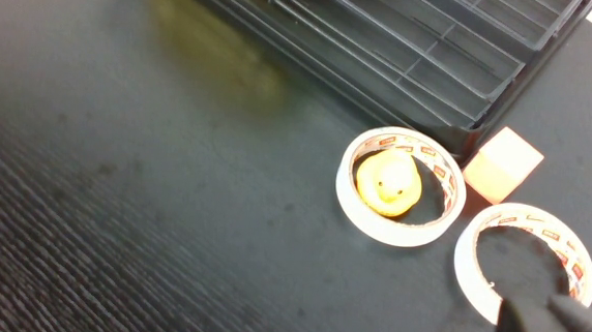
**Question:** If a curtain were drawn across the photo starting from the right edge, would the tape roll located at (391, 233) be hidden before the centre is?
**Answer:** yes

**Question:** If the tape roll is the target, which direction of camera turn would worsen the aim, right or left?
**Answer:** left

